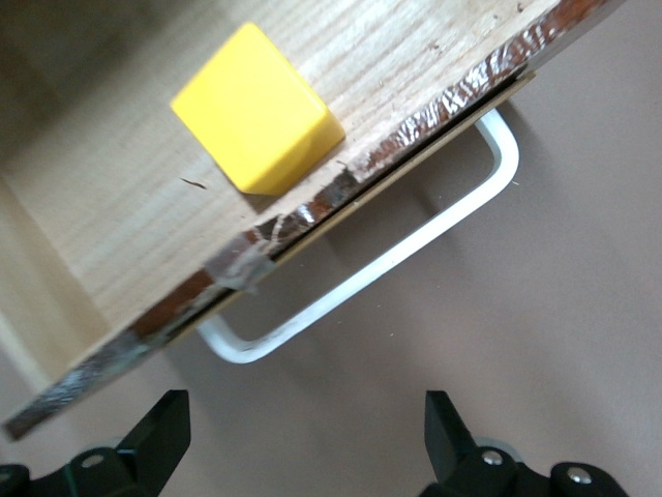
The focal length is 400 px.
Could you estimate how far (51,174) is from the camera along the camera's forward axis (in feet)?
0.77

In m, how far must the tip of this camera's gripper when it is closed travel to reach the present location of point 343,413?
0.19

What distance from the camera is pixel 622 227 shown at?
0.29m

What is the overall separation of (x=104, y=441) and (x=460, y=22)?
445mm

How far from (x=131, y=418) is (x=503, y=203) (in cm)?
38.7

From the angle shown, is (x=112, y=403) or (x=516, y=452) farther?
(x=112, y=403)

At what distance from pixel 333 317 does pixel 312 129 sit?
20.5 centimetres

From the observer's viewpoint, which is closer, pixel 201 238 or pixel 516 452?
pixel 201 238

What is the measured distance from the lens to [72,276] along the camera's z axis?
9.31 inches

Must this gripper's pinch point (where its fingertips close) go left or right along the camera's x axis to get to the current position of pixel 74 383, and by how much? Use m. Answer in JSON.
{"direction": "left", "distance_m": 0.099}

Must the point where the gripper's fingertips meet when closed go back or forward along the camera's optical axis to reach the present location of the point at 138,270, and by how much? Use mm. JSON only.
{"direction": "forward", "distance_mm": 69}

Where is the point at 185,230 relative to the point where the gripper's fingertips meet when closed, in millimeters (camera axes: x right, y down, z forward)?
(-73, -75, 61)

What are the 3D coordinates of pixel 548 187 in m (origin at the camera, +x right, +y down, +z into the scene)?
(0.161, -0.049, 0.298)

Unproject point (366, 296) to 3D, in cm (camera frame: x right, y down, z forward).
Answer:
(2.7, 3.6, 33.1)

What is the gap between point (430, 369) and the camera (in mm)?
325

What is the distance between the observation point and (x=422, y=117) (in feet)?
0.44

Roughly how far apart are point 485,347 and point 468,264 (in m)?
0.07

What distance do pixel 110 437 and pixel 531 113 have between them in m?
0.47

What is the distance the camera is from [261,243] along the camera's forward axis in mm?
151

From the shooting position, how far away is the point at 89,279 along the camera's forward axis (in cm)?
23.7

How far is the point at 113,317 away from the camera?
0.24 m

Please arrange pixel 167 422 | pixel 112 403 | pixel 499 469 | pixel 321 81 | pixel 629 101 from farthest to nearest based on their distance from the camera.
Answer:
pixel 112 403, pixel 629 101, pixel 321 81, pixel 167 422, pixel 499 469

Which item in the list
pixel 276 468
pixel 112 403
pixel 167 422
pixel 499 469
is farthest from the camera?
pixel 112 403

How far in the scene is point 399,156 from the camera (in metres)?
0.14

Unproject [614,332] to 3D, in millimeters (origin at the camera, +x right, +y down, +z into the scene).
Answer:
(210, 60, 297)

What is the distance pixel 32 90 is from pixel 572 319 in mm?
392
